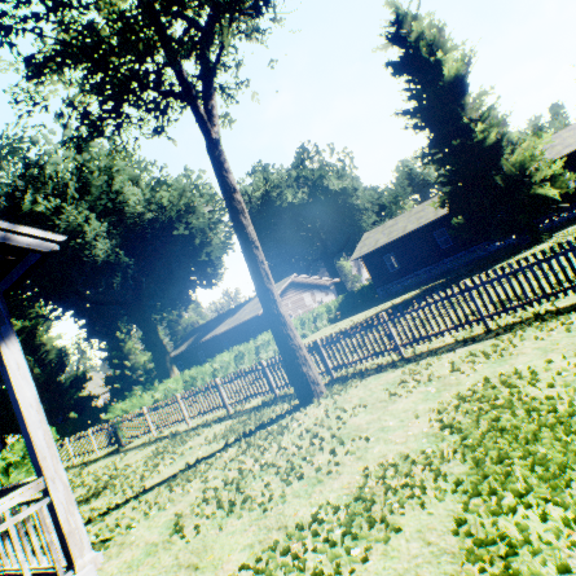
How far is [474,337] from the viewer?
10770 millimetres

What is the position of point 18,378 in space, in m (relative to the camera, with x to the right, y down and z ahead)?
(-2.93, 0.96, 4.62)

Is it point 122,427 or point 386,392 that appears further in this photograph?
point 122,427

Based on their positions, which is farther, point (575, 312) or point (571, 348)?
point (575, 312)

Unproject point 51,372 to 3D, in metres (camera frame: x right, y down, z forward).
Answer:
(-29.40, 10.17, 52.71)

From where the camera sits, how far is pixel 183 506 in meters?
8.49

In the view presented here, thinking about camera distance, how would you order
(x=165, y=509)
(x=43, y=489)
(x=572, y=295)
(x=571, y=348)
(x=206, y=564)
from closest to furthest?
(x=43, y=489) < (x=206, y=564) < (x=571, y=348) < (x=165, y=509) < (x=572, y=295)

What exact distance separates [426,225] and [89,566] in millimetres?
34992

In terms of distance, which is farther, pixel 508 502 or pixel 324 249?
pixel 324 249

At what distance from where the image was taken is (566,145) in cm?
2949

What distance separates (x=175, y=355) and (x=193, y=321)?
790 inches

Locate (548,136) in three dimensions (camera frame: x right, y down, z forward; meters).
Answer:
(16.90, -9.91, 26.02)

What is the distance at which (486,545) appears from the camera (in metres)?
3.83

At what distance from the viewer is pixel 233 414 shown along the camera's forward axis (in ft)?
51.6

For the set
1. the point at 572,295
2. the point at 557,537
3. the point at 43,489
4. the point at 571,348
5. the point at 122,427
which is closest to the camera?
the point at 557,537

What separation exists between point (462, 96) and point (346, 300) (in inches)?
834

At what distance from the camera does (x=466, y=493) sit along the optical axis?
4.67 meters

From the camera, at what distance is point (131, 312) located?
40732 mm

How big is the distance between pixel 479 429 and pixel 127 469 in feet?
41.9

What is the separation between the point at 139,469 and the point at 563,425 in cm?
1275

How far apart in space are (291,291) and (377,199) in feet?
81.2

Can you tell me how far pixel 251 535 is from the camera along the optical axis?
6044mm

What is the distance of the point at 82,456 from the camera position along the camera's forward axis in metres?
23.1
